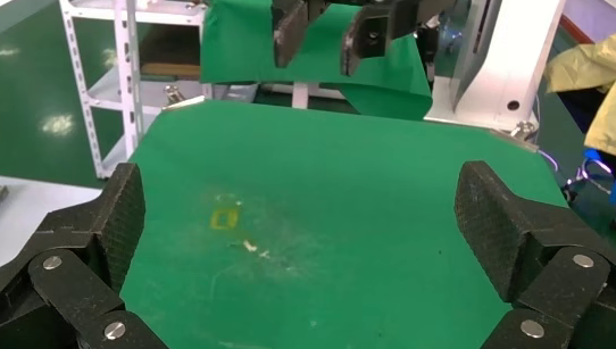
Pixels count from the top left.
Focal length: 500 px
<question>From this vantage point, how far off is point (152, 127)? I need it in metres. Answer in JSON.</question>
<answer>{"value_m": 0.734}</answer>
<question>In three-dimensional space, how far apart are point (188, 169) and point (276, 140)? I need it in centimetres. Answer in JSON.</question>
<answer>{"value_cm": 14.8}</answer>
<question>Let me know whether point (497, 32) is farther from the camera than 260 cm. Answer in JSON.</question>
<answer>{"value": false}</answer>
